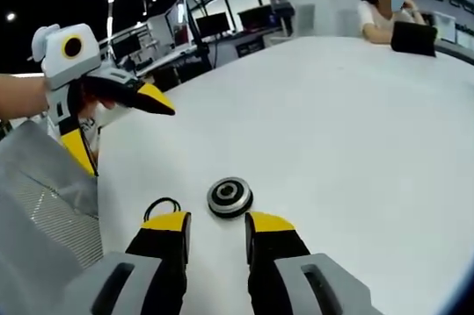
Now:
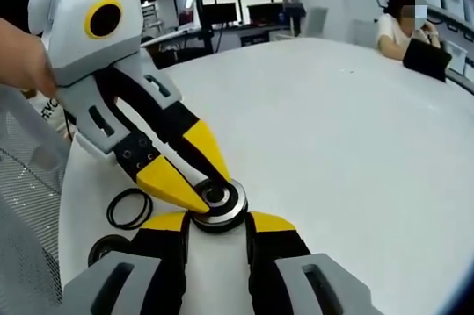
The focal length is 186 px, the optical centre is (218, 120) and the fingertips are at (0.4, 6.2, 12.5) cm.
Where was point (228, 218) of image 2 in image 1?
[238, 206]
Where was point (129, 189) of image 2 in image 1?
[162, 198]
